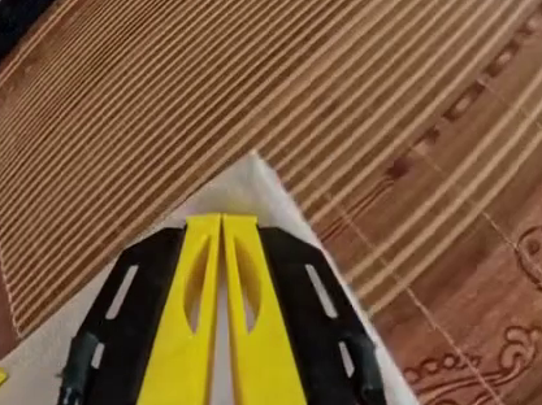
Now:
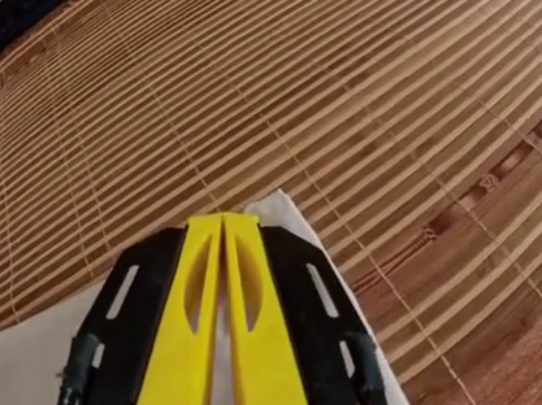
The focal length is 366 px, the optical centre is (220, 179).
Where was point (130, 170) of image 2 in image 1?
[129, 158]
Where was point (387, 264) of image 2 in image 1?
[352, 210]
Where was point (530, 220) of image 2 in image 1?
[486, 156]
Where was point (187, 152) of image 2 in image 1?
[174, 136]
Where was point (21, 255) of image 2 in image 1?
[48, 248]
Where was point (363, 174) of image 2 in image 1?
[327, 133]
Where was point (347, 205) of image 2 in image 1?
[314, 163]
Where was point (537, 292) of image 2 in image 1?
[492, 224]
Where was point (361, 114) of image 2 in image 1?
[322, 77]
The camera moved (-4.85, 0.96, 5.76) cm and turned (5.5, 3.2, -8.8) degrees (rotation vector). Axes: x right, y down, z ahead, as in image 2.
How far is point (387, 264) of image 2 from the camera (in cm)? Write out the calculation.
Same point in image 1: (352, 210)
Lens distortion: too large to triangulate
Estimated depth: about 33.7 cm
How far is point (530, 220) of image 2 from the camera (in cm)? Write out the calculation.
Same point in image 1: (486, 156)
Lens distortion: too large to triangulate
Estimated depth: about 29.1 cm
